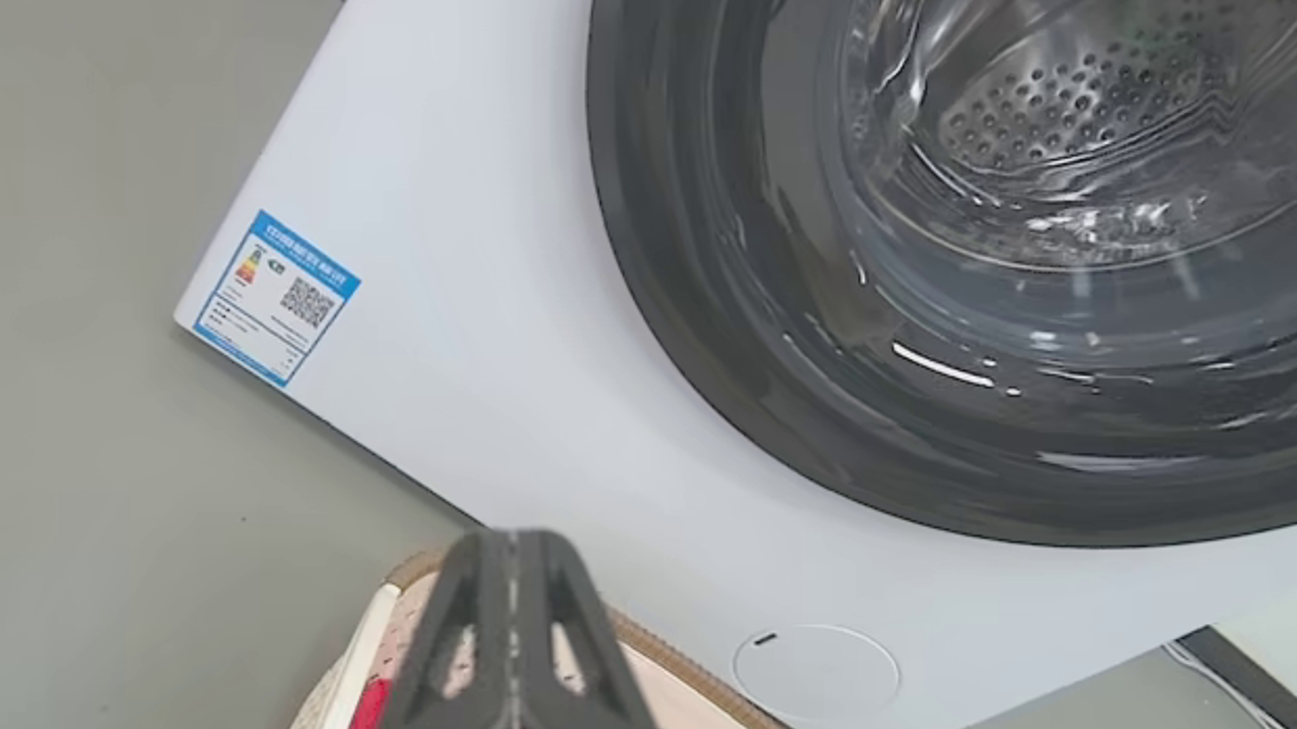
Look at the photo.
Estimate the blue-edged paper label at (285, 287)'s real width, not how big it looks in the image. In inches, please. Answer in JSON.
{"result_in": 2.8}
